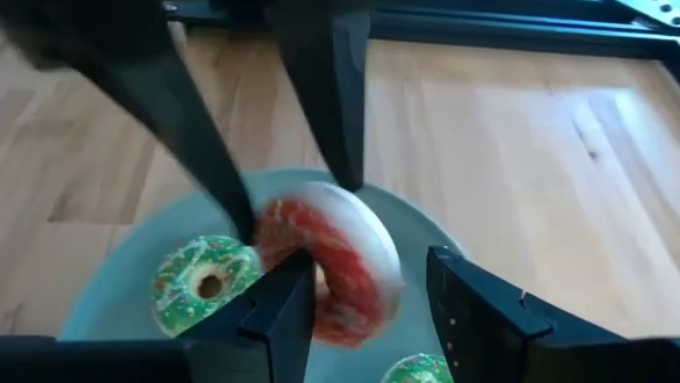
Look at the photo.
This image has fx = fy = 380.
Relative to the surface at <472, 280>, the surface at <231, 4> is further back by 214 mm.
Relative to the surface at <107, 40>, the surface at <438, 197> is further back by 154 mm.
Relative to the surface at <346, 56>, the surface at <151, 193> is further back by 108 mm.
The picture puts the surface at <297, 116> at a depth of 257 mm.
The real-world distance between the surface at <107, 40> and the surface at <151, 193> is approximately 152 mm.
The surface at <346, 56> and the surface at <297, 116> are 158 mm apart.
